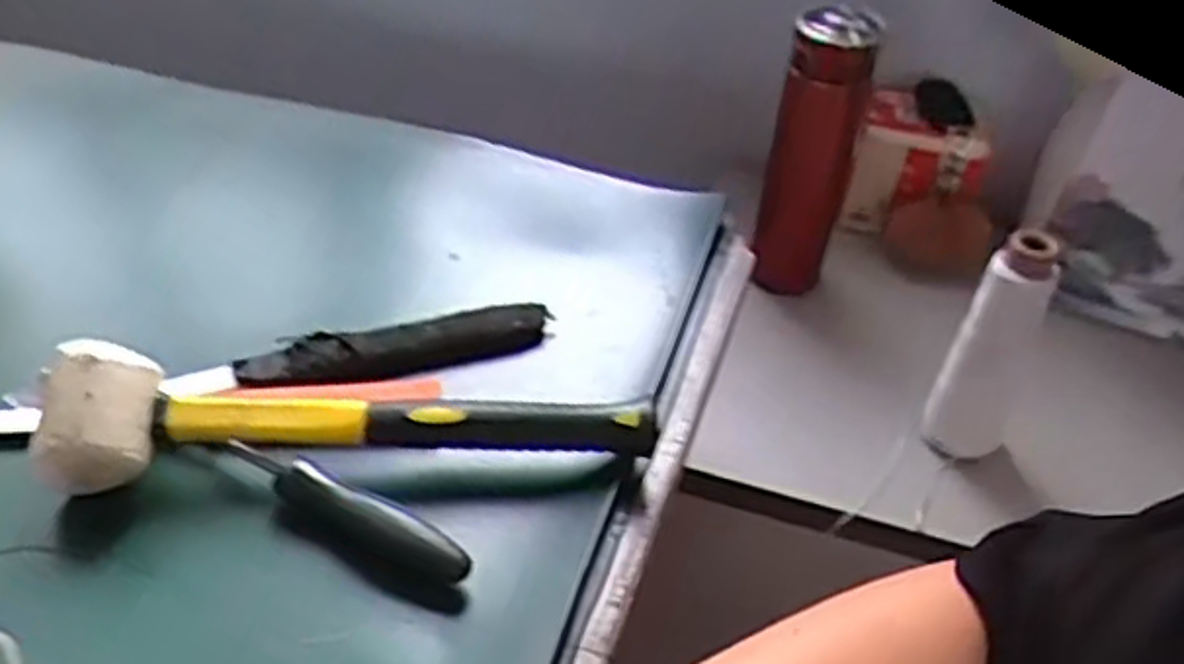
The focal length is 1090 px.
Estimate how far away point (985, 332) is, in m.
0.749
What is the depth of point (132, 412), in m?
0.488
